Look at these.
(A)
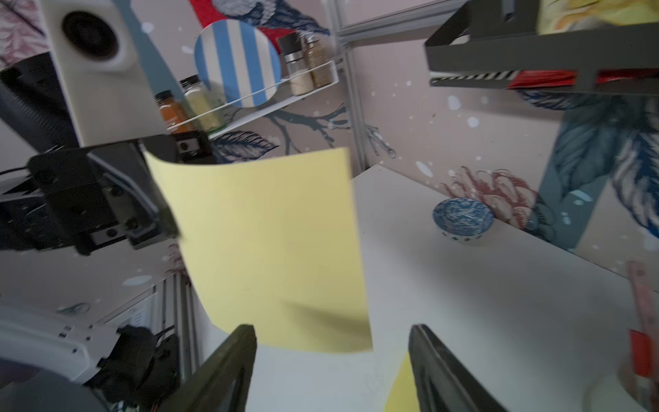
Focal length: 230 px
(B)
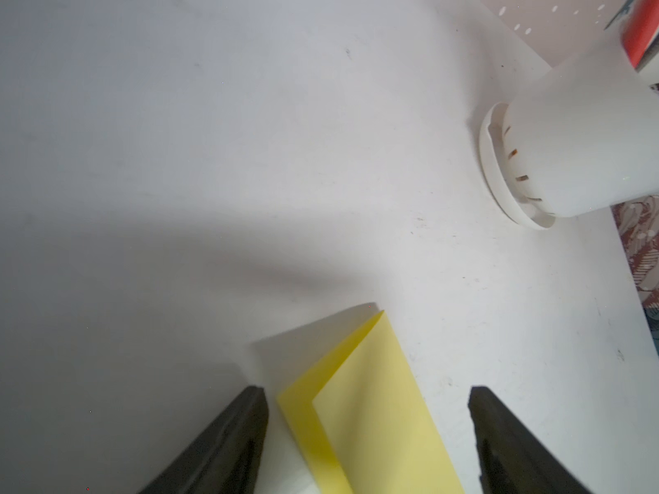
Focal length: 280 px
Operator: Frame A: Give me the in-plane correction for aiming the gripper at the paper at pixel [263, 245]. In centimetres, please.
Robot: left 2.7, up 3.3
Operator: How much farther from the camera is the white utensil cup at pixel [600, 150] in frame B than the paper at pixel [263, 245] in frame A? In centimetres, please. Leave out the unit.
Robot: 8.6
